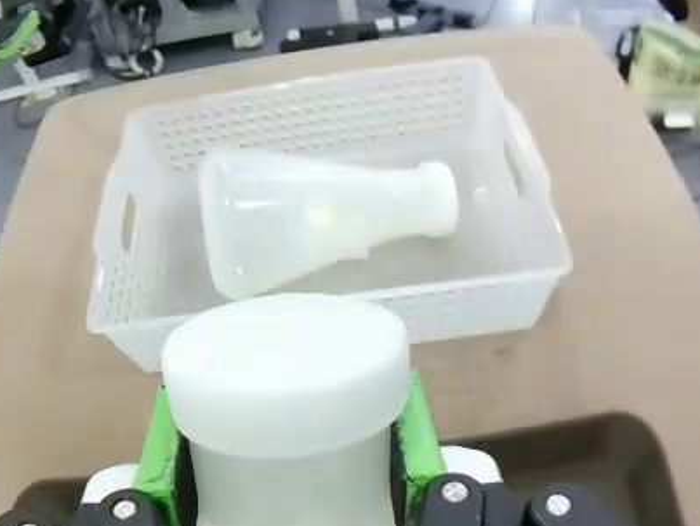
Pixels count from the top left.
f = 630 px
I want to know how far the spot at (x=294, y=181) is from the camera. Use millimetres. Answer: The camera is 389 millimetres from the spot at (x=294, y=181).
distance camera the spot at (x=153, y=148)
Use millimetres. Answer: About 481 millimetres from the camera.
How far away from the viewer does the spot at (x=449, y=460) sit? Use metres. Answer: About 0.124 metres from the camera.
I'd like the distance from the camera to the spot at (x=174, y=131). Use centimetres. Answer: Maybe 47.7 centimetres.
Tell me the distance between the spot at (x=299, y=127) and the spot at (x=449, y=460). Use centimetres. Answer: 39.8 centimetres
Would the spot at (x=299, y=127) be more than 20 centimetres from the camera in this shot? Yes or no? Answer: yes
